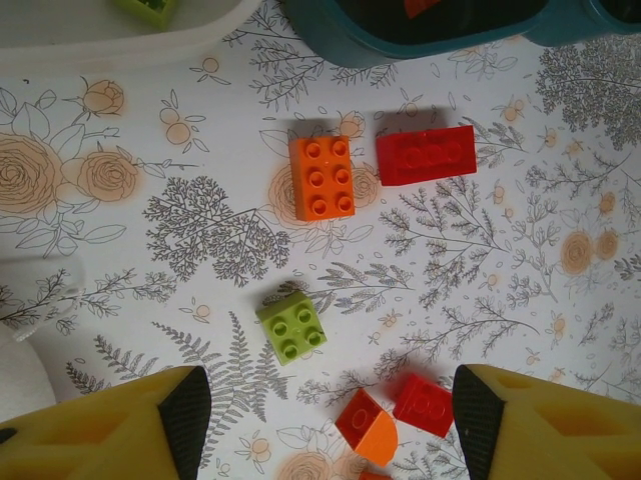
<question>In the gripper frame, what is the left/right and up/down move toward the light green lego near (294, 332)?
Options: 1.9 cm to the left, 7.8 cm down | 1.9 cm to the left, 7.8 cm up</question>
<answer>1.9 cm to the left, 7.8 cm down</answer>
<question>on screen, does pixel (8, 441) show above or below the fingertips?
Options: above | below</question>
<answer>below</answer>
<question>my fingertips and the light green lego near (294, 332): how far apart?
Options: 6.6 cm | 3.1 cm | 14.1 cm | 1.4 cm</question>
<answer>14.1 cm</answer>
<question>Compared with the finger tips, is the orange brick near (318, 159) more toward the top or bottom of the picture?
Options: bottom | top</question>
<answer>top</answer>
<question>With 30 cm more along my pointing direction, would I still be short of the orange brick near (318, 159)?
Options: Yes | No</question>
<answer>No</answer>
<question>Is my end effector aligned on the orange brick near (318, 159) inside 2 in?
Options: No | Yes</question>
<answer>Yes</answer>
